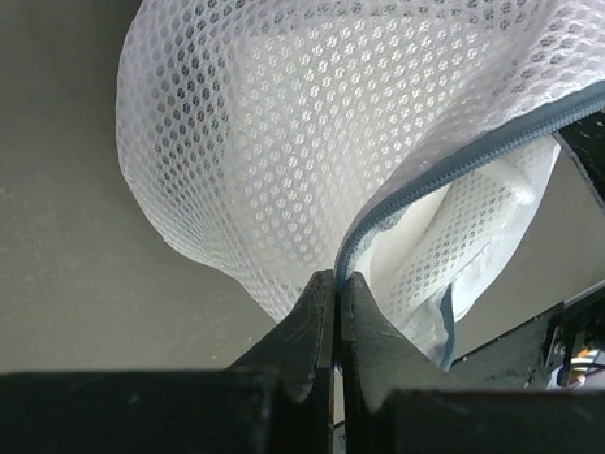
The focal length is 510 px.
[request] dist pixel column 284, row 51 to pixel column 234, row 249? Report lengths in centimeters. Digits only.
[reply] 6.4
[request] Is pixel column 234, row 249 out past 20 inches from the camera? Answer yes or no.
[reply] No.
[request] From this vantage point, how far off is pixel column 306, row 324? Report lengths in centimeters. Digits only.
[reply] 10.2
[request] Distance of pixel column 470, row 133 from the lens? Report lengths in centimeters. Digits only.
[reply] 11.2
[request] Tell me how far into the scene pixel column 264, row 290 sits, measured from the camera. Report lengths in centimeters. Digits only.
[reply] 16.8
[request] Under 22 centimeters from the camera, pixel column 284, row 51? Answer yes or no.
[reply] Yes.
